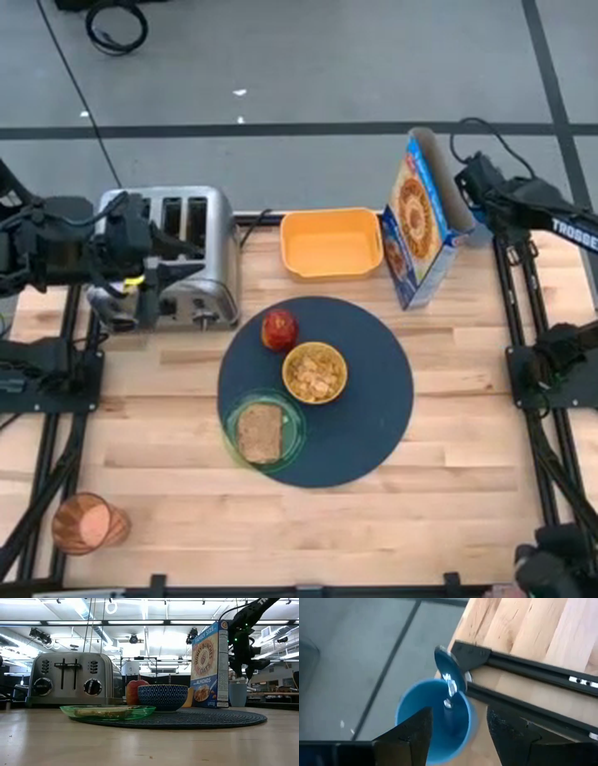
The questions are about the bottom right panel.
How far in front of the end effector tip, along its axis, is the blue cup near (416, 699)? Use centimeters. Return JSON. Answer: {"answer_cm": 5.3}
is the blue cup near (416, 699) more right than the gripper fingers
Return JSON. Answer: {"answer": false}
